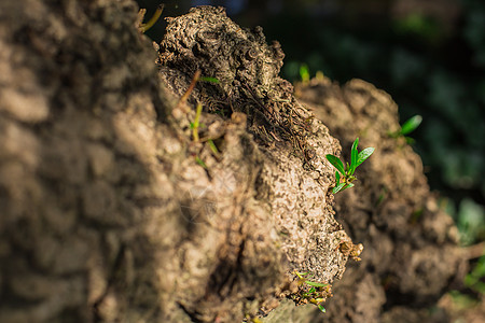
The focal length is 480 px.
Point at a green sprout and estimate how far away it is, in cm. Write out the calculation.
Location: (348, 168)
Edge pixels: (332, 192), (370, 146)
Size in pixels = √((370 - 332)² + (192 - 146)²) = 60 px
Actual size ≈ 3.3 cm
Distance from the camera = focal length × actual size / size in pixels = 480 × 3.3 / 60 = 26.4 cm
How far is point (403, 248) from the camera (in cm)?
34.2
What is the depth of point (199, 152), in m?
0.211
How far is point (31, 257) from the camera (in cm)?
16.2
